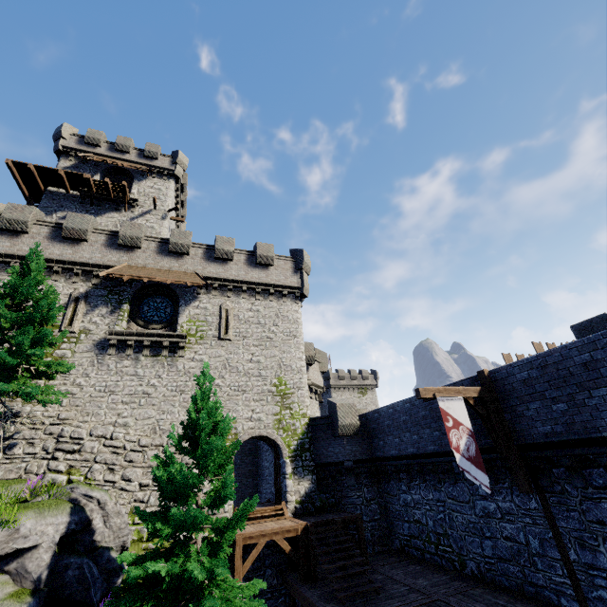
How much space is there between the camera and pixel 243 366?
19.2 meters

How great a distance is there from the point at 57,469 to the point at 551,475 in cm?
1926

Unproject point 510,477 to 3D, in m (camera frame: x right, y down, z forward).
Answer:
(7.33, 6.16, 10.74)

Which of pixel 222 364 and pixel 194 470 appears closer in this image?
pixel 194 470

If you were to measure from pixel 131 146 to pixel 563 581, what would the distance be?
4089cm

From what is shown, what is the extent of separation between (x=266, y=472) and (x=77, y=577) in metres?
13.7

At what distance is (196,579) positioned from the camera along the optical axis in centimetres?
681

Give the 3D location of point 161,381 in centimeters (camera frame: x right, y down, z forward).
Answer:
(-804, 444, 1720)

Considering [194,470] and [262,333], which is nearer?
[194,470]

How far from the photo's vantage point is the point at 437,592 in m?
10.8

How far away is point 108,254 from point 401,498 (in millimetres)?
22292

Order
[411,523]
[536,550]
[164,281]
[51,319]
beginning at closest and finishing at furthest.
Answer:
[536,550] → [51,319] → [411,523] → [164,281]

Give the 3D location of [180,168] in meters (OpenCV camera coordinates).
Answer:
(-12.96, -14.26, 32.03)

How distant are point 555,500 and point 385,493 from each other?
9.60 metres

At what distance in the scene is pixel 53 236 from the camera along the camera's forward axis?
18578 mm

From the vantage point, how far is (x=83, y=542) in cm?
984

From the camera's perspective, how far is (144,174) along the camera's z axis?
99.5ft

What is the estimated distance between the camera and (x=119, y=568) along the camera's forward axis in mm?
9891

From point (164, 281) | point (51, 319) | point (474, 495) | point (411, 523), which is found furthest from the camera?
point (164, 281)

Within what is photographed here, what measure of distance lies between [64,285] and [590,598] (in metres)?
25.8

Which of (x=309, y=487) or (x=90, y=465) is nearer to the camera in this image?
(x=90, y=465)

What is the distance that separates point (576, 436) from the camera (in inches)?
344

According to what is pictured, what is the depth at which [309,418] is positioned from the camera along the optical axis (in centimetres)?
1917
